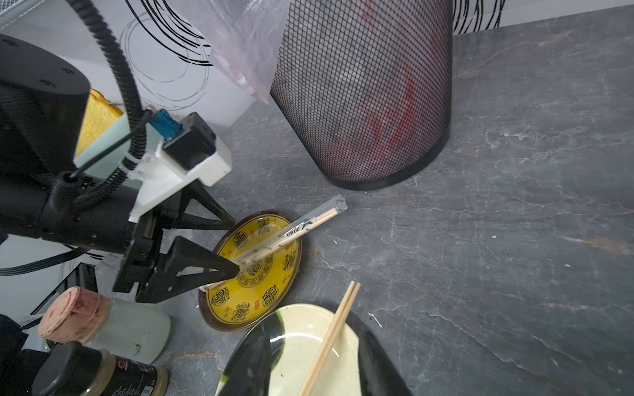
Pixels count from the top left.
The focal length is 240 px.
Q: nearer the camera? the spot at column 514, row 110 or the spot at column 567, row 307
A: the spot at column 567, row 307
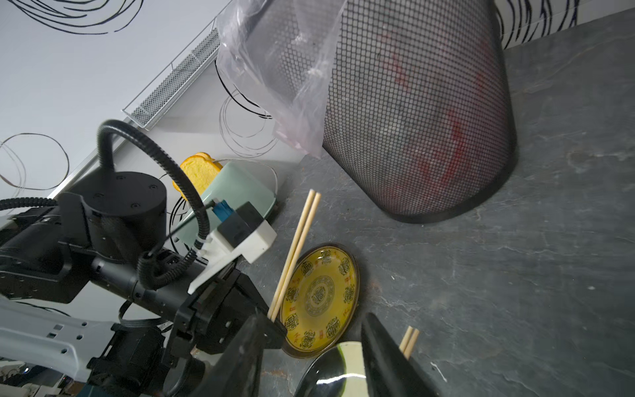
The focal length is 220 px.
Q: nearer the camera? the spot at column 255, row 199 or the spot at column 345, row 96
A: the spot at column 345, row 96
